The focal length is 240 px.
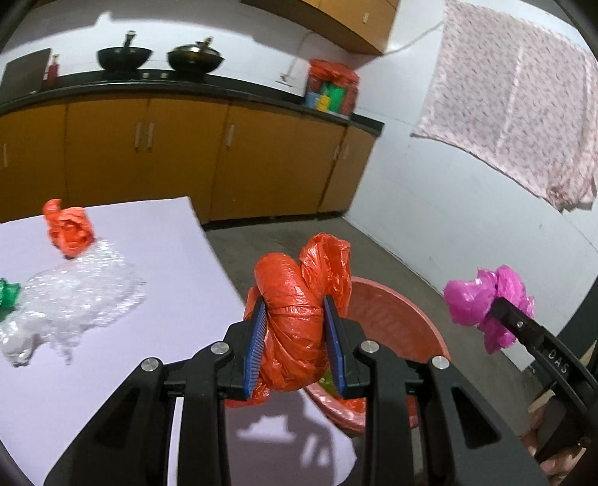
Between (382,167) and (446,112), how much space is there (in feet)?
2.130

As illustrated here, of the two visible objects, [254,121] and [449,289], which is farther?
[254,121]

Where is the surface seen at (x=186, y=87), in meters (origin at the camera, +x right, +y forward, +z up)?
(-0.457, 0.730, 0.637)

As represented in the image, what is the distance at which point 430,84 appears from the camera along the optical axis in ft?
3.862

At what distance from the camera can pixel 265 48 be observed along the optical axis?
1224mm

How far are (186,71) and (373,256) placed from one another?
1.590m

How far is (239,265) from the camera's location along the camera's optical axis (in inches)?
43.25

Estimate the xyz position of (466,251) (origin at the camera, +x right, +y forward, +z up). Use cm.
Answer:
(105.6, 121.1, -5.3)

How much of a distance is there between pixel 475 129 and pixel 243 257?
162.6cm

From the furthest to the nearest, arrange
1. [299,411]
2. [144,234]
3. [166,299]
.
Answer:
1. [144,234]
2. [166,299]
3. [299,411]

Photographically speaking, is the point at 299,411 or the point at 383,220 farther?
the point at 383,220

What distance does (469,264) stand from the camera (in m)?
1.205

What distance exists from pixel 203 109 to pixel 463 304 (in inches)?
42.54

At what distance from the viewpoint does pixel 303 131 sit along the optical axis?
1210 millimetres

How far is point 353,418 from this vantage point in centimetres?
18.8

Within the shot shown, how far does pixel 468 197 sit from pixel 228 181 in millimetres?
1405

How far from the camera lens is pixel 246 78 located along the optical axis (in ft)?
4.280

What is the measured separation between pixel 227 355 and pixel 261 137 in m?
1.183

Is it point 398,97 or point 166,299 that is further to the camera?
point 398,97

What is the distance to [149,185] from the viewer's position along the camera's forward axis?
88.5cm

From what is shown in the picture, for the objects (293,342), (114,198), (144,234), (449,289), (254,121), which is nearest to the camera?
(293,342)

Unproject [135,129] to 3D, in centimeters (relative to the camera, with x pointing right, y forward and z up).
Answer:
(-66.3, 70.9, 46.3)

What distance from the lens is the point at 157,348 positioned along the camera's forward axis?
0.632 ft
